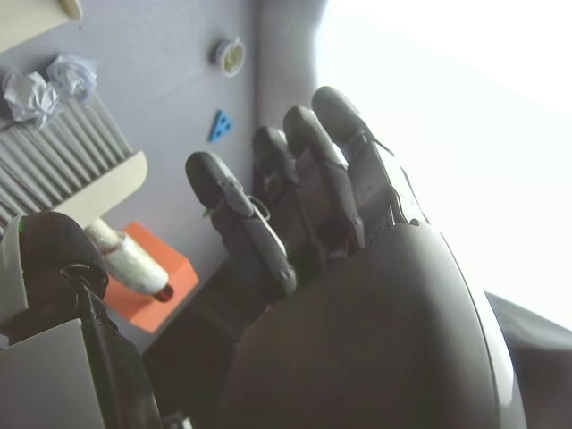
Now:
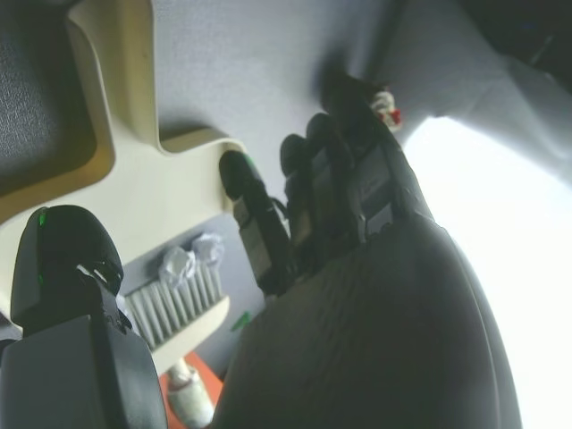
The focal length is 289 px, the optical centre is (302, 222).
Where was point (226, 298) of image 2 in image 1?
[140, 154]
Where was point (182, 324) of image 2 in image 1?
[83, 183]
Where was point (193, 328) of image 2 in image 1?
[101, 188]
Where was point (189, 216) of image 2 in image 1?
[7, 15]
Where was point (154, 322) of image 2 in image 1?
[37, 176]
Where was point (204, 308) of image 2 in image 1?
[110, 165]
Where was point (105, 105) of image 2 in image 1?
out of view
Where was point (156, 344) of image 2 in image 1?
[53, 203]
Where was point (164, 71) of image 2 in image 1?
out of view
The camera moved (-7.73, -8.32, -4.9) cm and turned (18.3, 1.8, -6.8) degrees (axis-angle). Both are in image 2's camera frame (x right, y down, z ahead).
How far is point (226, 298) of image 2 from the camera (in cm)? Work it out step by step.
In image 1: (140, 154)
Lens distortion: small
Without the rotation = (140, 154) rotated by (-18.3, -1.8, 6.8) degrees = (137, 228)
Shift in x = 137 − 226 = -89 px
Pixels from centre = 137 − 302 = -165 px
Depth = (focal length × move right − pixels from centre × move ahead) / shift = (289 × (-7.73) − (-165) × (-4.9)) / (-89) = (-2233.97 − 808.5) / (-89) = -3042.47 / (-89) = 34.2 cm
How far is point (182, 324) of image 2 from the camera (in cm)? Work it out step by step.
In image 1: (83, 183)
Lens distortion: small
Without the rotation = (83, 183) rotated by (-18.3, -1.8, 6.8) degrees = (71, 249)
Shift in x = 71 − 182 = -111 px
Pixels from centre = 71 − 302 = -231 px
Depth = (focal length × move right − pixels from centre × move ahead) / shift = (289 × (-7.73) − (-231) × (-4.9)) / (-111) = (-2233.97 − 1131.9) / (-111) = -3365.87 / (-111) = 30.3 cm
